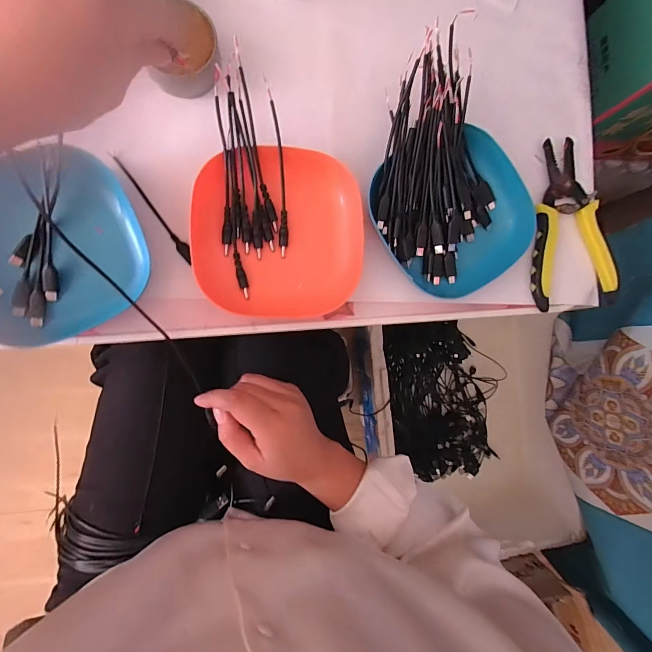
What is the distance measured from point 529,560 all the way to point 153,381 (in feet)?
2.699

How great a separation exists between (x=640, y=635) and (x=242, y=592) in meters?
0.737

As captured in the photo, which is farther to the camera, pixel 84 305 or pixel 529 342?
pixel 529 342

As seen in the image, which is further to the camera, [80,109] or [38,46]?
[80,109]

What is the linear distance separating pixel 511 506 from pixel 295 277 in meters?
0.797

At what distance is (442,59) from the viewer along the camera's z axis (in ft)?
0.960

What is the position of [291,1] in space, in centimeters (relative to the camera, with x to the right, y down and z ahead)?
(-3.1, -29.7, 32.8)

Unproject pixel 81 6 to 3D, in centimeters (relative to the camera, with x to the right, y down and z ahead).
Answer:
(-10.8, -14.1, 15.9)

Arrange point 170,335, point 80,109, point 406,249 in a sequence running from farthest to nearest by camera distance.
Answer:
point 406,249 > point 170,335 > point 80,109

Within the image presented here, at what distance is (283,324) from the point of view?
1.065 feet

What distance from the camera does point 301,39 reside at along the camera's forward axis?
328 millimetres

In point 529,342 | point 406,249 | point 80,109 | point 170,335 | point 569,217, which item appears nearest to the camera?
point 80,109

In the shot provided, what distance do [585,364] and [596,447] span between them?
0.161 m

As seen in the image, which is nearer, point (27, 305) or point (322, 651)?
point (322, 651)

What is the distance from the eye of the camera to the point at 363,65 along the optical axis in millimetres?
337

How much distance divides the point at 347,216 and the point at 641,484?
0.645 meters

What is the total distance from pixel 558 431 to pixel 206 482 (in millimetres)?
672

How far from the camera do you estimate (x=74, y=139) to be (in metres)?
0.280

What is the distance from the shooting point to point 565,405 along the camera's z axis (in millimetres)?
699

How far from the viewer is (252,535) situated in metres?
0.295

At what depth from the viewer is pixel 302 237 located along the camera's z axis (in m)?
0.325

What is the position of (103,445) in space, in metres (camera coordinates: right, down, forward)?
(-0.231, 0.124, 0.373)

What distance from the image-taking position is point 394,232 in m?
0.312
